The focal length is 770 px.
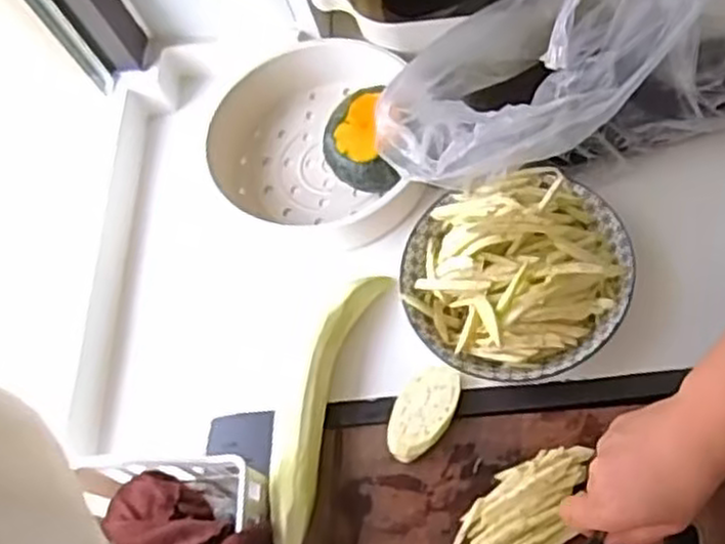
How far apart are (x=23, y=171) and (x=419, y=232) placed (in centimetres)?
43.4

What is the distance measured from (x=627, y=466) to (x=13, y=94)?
698mm

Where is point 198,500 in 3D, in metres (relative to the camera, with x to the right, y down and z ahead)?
(-0.120, 0.179, 0.635)

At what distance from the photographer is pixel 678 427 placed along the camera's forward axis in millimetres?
463

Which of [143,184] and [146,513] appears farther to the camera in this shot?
[143,184]

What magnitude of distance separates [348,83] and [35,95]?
31.1 cm

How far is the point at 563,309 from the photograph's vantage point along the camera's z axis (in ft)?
2.03

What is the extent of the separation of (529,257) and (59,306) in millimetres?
526

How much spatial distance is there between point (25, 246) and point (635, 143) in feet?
2.07

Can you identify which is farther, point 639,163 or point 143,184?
point 143,184

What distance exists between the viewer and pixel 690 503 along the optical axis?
45.7cm

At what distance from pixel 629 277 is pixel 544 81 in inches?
7.07

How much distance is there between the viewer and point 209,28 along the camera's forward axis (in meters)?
0.84

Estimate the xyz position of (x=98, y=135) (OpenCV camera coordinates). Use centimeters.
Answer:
(-26.3, -14.2, 87.5)

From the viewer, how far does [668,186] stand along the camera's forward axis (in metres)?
0.69

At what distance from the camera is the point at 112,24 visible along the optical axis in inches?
31.32

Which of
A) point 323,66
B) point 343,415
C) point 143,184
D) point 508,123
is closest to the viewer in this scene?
point 508,123

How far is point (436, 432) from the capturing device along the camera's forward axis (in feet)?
2.08

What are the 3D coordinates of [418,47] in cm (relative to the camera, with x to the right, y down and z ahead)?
(6.1, -22.0, 75.9)

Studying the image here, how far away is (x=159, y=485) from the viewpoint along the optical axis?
2.062 ft

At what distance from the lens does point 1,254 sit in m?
0.87

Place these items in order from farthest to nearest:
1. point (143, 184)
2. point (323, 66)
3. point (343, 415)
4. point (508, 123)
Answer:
point (143, 184), point (323, 66), point (343, 415), point (508, 123)

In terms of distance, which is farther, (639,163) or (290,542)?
(639,163)
